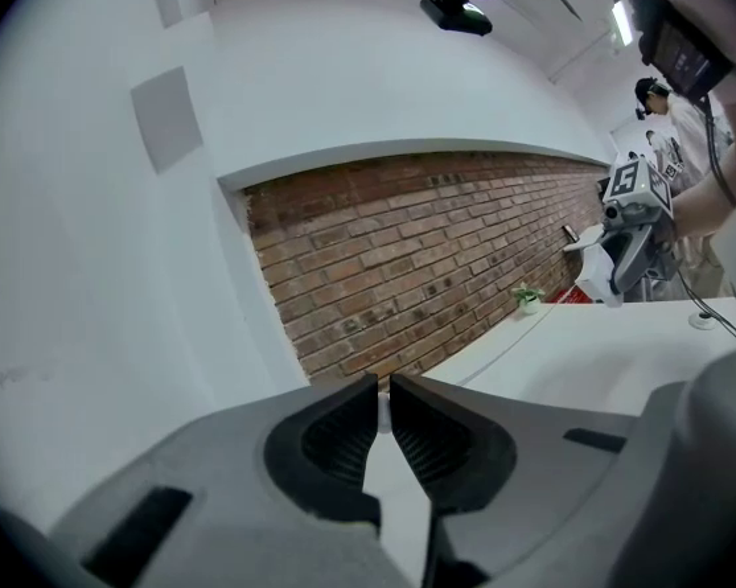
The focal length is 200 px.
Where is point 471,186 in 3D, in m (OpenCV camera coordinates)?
(0.473, -0.492, 0.777)

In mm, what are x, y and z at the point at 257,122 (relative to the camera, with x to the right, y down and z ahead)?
(-326, -478, 416)

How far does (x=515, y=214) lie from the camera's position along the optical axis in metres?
0.846

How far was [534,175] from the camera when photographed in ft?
3.086

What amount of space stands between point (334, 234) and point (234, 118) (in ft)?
1.566

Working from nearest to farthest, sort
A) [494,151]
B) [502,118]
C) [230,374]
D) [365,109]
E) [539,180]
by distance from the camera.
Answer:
[230,374]
[365,109]
[502,118]
[494,151]
[539,180]

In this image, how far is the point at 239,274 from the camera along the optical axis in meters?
0.425

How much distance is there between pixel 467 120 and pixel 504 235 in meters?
0.555

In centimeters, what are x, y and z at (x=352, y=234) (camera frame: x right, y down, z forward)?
(-5.4, -19.6, 63.9)

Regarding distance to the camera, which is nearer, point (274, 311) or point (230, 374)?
point (230, 374)

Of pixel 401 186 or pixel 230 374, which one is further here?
pixel 401 186

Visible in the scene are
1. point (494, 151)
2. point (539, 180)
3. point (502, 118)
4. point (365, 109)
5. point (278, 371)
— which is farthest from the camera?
point (539, 180)

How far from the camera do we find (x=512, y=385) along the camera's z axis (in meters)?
0.295

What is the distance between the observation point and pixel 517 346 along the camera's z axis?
0.386 metres

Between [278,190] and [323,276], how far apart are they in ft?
1.070

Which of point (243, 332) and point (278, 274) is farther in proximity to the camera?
point (278, 274)

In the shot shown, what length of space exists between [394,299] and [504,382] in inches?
16.37

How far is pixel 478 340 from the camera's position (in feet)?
1.646

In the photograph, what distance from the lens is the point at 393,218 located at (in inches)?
26.64

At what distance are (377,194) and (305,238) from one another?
298 mm

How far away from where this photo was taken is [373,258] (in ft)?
2.142

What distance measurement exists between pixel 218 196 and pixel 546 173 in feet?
6.201

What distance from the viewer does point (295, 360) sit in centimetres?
57.2
